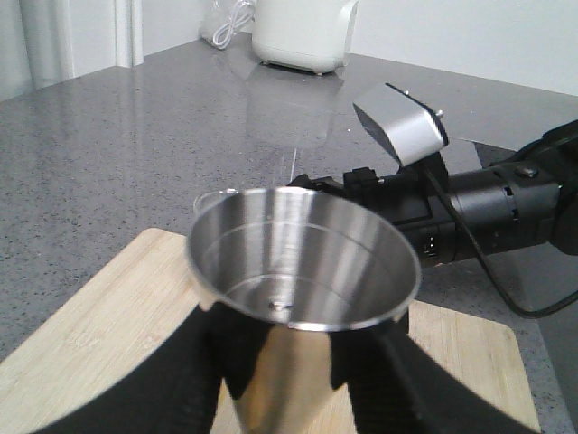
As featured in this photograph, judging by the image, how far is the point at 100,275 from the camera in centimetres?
29.8

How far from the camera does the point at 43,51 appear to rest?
25.40 inches

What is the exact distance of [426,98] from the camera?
37.55 inches

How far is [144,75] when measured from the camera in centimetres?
77.5

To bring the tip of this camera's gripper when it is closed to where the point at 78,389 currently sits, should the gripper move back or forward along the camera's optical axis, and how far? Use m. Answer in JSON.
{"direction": "forward", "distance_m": 0.107}

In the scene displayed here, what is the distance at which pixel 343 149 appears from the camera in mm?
619

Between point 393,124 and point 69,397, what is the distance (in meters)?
0.214

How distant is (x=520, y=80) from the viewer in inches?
48.72

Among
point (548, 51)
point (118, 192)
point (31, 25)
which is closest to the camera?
point (118, 192)

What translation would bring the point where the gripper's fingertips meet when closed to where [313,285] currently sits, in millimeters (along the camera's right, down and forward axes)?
(7, -10, 1)

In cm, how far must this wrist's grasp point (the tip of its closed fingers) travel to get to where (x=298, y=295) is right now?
0.8

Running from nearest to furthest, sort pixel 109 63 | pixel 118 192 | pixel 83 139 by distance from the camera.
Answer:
pixel 118 192 < pixel 83 139 < pixel 109 63

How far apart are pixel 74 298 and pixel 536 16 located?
1283 mm

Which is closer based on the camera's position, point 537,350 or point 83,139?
point 537,350

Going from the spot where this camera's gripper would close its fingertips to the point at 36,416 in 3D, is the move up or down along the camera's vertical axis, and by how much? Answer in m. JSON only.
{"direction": "down", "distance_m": 0.068}

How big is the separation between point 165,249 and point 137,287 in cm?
4.6

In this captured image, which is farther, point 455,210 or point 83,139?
point 83,139

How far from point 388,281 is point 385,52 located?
127.2 centimetres

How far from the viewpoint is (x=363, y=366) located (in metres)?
0.098

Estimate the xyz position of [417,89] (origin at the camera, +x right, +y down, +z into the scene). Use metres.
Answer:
(0.289, -0.247, 1.009)

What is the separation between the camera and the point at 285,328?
0.073 m

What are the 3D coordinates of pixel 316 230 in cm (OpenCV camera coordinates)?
(0.7, 0.8, 11.4)

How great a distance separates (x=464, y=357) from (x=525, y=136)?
2.108 feet

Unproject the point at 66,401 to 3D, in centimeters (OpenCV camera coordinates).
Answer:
(-10.7, 9.8, 21.6)

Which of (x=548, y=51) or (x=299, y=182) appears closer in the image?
(x=299, y=182)

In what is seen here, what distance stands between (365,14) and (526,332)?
1.081 m

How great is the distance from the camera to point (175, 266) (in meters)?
0.318
